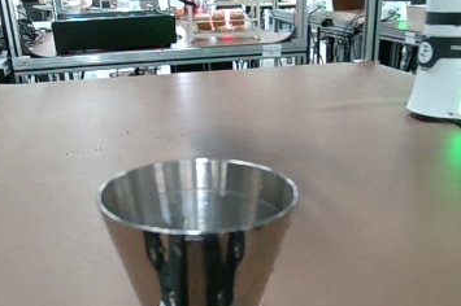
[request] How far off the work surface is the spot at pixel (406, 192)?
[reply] 0 cm
